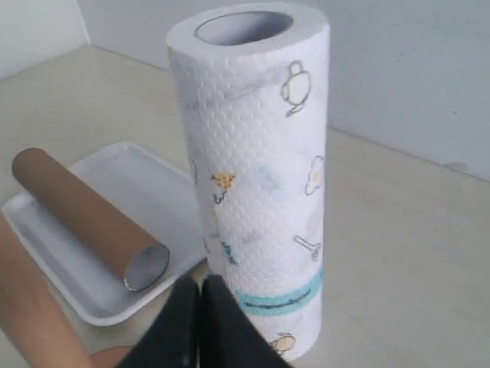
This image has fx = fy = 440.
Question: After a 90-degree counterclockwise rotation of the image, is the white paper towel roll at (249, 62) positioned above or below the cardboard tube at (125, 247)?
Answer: above

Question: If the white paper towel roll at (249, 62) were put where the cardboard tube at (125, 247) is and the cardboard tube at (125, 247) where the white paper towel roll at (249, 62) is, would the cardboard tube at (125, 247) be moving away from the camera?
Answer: no

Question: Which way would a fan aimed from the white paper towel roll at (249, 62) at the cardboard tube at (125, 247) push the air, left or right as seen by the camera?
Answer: left

